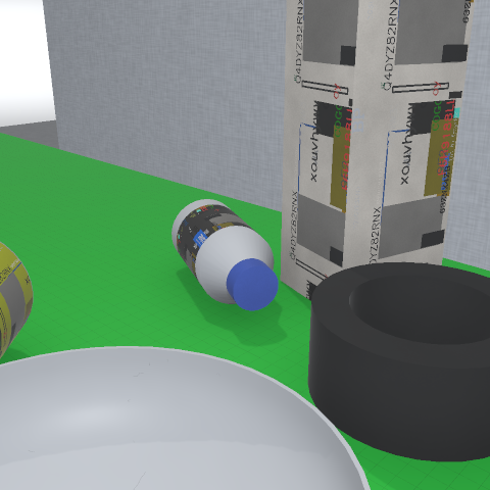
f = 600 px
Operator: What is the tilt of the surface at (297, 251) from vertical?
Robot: 0°.
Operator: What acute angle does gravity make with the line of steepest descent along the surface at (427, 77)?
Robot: 0°.
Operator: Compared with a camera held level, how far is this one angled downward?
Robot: 21°.
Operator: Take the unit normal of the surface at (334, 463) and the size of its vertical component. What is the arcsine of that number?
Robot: 12°.
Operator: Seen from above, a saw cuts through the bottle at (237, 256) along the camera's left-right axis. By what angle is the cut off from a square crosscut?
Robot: 20°.
